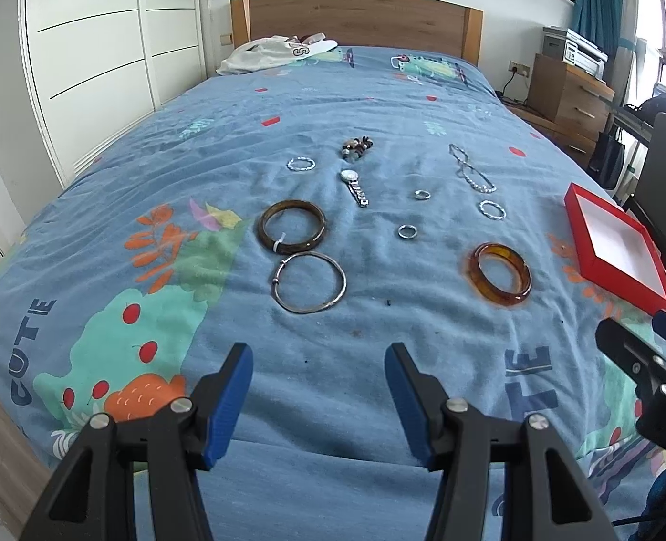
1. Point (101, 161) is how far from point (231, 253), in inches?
approx. 23.3in
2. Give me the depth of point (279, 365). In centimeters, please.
approx. 21.2cm
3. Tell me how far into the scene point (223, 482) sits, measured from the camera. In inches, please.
approx. 5.7in
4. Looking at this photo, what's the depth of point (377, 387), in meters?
approx. 0.200m
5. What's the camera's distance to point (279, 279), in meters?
approx. 0.270m
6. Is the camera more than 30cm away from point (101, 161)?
yes
